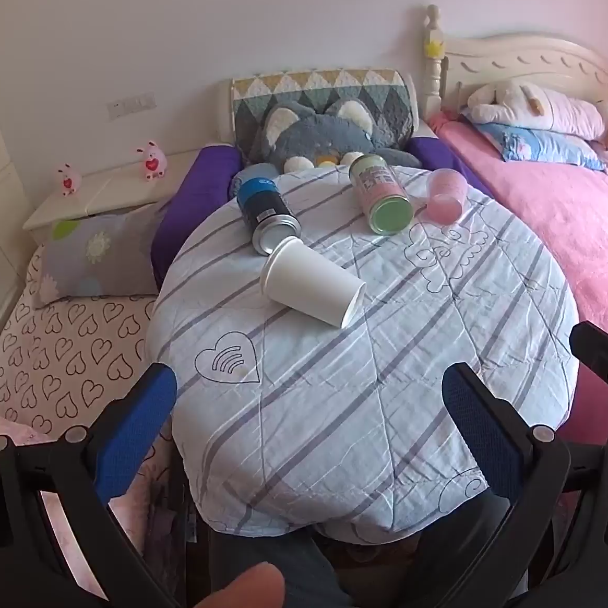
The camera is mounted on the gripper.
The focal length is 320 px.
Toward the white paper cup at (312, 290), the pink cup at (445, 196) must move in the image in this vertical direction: down.
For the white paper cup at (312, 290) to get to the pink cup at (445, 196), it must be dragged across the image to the right.
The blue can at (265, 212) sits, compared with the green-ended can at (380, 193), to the left in the photo.
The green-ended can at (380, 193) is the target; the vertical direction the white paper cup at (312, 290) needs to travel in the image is up.
